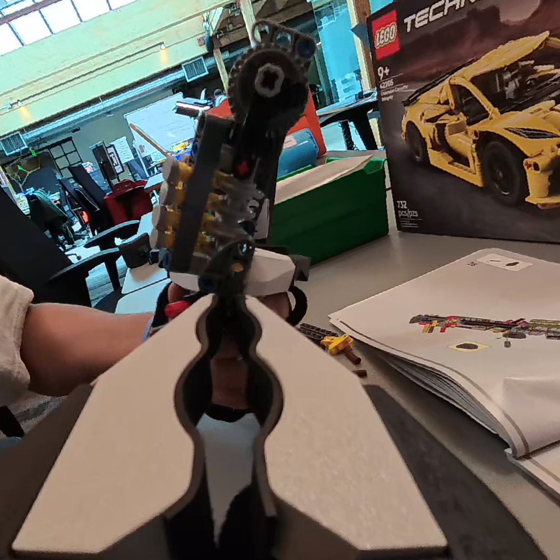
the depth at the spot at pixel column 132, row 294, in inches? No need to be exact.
Maybe 32 in.
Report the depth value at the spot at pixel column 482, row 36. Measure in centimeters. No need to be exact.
Maybe 48 cm.
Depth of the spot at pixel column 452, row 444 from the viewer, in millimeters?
Close to 270 mm.
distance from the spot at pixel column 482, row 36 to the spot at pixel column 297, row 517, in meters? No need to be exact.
Somewhere around 0.52 m.
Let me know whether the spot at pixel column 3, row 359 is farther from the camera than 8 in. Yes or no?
yes
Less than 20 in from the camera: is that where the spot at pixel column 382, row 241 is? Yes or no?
no
